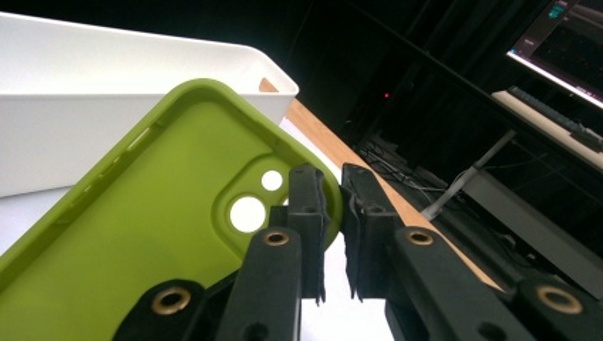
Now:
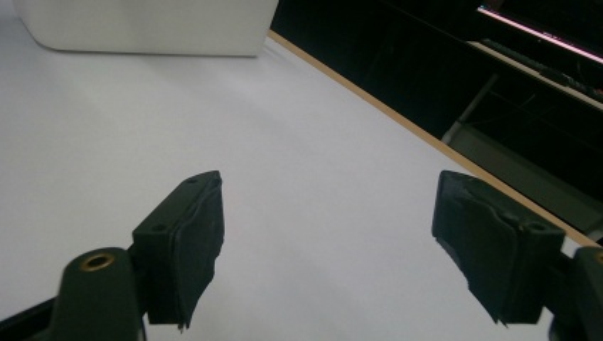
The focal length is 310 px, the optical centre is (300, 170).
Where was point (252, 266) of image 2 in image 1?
out of view
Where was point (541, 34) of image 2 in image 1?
[574, 89]
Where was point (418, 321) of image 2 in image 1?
out of view
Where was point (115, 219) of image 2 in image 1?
out of view
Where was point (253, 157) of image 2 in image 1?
out of view
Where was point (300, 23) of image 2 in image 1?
[318, 47]
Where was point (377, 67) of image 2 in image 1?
[394, 101]
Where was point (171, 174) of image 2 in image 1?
out of view
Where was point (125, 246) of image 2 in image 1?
out of view
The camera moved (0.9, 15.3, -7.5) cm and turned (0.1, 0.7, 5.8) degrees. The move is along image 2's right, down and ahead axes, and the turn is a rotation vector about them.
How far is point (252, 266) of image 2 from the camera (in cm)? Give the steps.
Match in image 1: out of view, so can't triangulate
Estimated depth ≈ 18.7 cm
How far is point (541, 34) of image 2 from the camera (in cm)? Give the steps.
Match in image 1: (574, 89)
Lens distortion: small
Without the rotation = (574, 89) rotated by (-0.1, -0.7, -5.8) degrees = (558, 64)
Shift in y = 64 - 34 = 30 px
Pixels from centre = 64 - 170 = -106 px
Depth = (focal length × move down - pixels from centre × move ahead) / shift = (310 × 15.3 - (-106) × (-7.5)) / 30 = (4743 - 795) / 30 = 3948 / 30 = 131.6 cm
